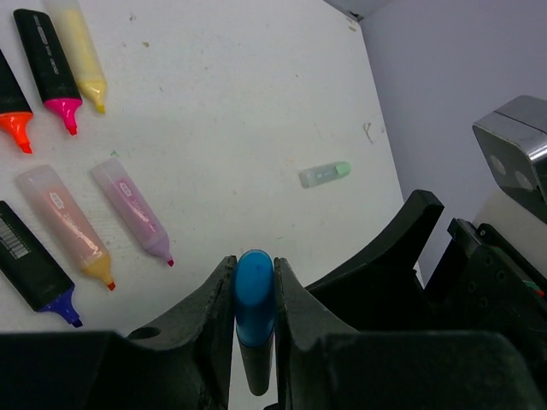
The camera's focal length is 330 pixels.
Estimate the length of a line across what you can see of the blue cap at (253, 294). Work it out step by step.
Actual span: about 4.0 cm
Edges: (251, 250), (256, 346)
Apparent span = sqrt((256 - 251)^2 + (346 - 250)^2) = 96 px
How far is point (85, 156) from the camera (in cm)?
26.7
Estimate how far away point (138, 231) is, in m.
0.276
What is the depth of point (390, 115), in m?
0.762
